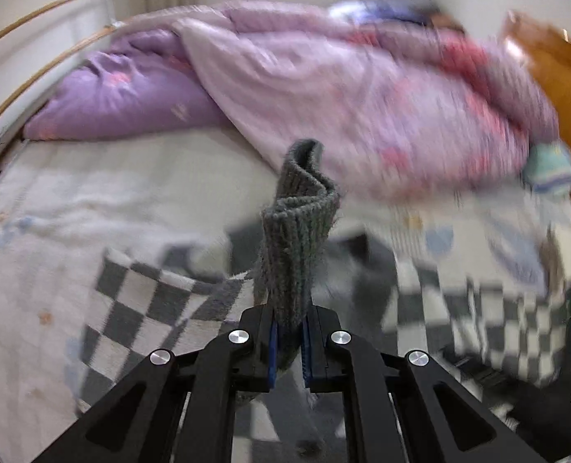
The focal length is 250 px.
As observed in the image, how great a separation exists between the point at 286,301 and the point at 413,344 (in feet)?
0.883

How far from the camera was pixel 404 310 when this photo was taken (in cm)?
29.1

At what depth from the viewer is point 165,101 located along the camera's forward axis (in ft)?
1.436

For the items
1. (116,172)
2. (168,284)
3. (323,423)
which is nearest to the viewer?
(323,423)

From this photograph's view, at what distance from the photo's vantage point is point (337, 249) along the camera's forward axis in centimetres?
33.1

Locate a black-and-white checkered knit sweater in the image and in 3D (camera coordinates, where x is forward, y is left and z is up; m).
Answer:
(145, 301), at (0.272, 0.174, -0.087)

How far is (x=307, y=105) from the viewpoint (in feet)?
1.343

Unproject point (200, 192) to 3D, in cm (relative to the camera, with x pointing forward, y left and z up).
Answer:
(38.8, 13.6, 6.1)

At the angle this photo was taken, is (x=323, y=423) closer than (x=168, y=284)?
Yes

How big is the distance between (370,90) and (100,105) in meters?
0.608

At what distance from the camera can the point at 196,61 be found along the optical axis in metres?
0.439

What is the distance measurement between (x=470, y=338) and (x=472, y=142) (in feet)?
1.091

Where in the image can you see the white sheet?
(41,214)

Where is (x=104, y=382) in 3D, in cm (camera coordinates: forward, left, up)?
(20.6, 21.9, -18.3)

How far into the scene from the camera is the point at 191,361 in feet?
0.234

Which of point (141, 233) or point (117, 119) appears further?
point (117, 119)

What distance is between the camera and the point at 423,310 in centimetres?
29.0

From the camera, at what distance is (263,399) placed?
22.6 centimetres

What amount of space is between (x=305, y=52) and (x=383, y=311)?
0.492m
